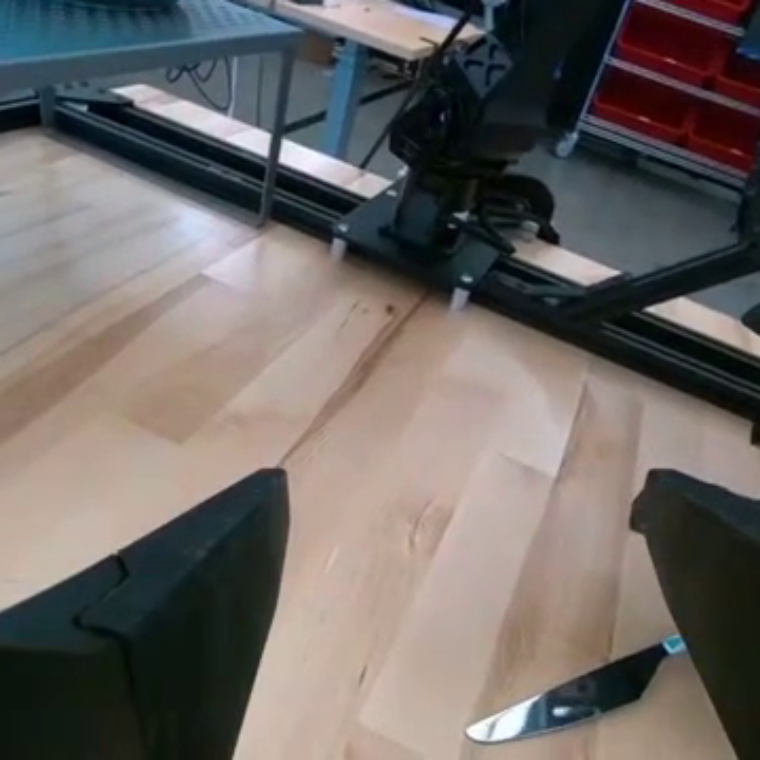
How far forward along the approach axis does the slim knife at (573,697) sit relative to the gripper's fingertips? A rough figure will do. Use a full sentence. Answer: The along-axis distance from the fingertips to the slim knife at (573,697) works out to 13 cm.
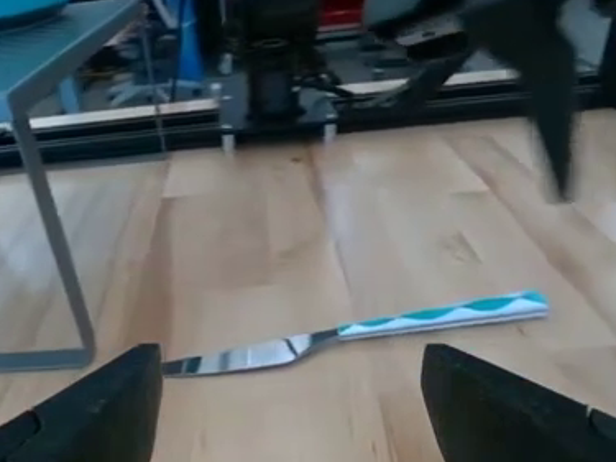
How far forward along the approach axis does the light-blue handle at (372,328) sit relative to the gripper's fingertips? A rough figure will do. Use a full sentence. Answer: The along-axis distance from the fingertips to the light-blue handle at (372,328) works out to 18 cm.
